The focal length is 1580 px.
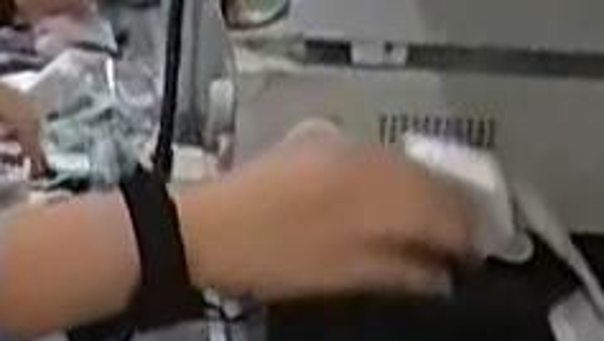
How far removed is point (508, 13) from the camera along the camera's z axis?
0.856 metres

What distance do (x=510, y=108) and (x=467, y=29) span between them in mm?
61

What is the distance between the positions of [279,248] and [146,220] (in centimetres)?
6.8

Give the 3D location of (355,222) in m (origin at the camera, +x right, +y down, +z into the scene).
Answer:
(0.026, 0.026, 0.782)

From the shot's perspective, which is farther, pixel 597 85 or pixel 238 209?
pixel 597 85

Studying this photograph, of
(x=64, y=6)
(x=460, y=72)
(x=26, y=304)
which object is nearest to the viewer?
(x=26, y=304)

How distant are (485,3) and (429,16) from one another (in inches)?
1.24

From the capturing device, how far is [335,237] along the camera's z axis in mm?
772

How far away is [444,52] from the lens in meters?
0.850

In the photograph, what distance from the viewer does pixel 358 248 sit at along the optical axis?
756 millimetres

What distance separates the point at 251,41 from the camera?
3.117ft

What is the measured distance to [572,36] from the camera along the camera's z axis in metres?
0.872

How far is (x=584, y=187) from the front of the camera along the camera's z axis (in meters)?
0.939

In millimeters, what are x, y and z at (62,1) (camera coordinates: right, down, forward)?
(-330, -233, 2188)

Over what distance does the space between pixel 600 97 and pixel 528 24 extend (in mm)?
70

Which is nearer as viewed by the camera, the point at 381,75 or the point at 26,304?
the point at 26,304

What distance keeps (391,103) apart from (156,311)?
221 millimetres

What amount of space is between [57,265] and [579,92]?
362mm

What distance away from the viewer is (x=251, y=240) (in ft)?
2.466

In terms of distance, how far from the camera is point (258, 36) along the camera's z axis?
37.45 inches

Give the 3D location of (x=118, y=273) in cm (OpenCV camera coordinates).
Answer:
(-8.1, 4.6, 69.6)

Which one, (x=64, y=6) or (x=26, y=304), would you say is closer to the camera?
(x=26, y=304)

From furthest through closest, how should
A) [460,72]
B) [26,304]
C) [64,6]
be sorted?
[64,6] → [460,72] → [26,304]
